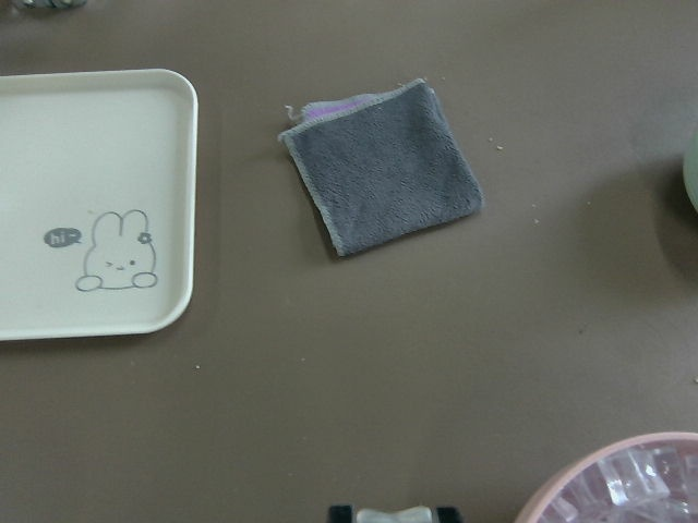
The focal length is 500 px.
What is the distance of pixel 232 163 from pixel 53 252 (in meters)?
0.163

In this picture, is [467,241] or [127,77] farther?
[127,77]

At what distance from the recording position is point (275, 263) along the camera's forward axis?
1.326 ft

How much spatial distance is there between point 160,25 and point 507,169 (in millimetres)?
356

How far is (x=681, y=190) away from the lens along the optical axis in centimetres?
41.3

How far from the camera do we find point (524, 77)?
1.495ft

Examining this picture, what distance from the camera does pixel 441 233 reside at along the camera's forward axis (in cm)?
40.4

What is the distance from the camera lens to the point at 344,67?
1.535 ft

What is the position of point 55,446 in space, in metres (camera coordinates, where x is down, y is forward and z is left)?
(0.135, 0.364, 0.214)

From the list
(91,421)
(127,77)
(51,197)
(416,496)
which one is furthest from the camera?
(127,77)

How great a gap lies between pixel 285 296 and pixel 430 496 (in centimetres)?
17.7

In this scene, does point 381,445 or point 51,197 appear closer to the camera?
point 381,445

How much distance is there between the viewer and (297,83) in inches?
18.25

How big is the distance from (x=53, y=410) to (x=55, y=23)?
372 millimetres

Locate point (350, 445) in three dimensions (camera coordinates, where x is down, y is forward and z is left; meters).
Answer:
(0.131, 0.357, 0.000)

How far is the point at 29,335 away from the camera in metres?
0.388

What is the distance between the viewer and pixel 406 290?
392 millimetres
